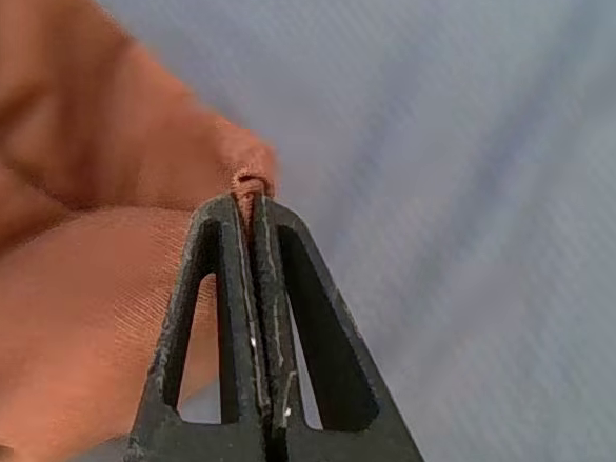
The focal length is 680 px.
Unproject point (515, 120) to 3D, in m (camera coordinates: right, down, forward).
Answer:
(0.106, -0.058, 0.381)

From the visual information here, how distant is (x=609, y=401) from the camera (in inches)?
13.09

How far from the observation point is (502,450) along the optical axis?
0.325 metres

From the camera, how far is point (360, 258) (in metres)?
0.358

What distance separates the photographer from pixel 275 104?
39.3 centimetres

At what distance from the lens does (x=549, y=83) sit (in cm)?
38.6

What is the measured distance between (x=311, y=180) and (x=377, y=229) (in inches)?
1.77

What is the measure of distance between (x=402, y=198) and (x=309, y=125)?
0.219 ft

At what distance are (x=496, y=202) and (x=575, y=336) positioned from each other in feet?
0.243

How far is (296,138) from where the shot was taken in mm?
385

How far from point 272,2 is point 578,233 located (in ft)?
0.706

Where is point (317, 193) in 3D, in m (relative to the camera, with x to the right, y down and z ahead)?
(0.003, -0.021, 0.373)

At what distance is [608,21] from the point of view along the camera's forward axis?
395 millimetres

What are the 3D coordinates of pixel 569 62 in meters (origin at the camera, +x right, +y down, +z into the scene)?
(0.135, -0.089, 0.389)

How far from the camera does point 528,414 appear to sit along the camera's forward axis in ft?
1.084

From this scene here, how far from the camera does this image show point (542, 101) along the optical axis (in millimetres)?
383

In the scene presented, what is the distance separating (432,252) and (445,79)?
0.332 feet

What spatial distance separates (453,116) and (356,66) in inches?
2.41
